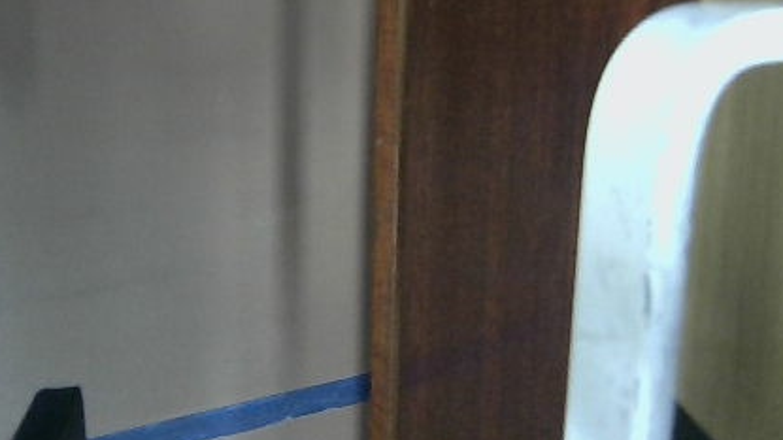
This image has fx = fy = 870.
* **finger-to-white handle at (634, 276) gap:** 62 mm
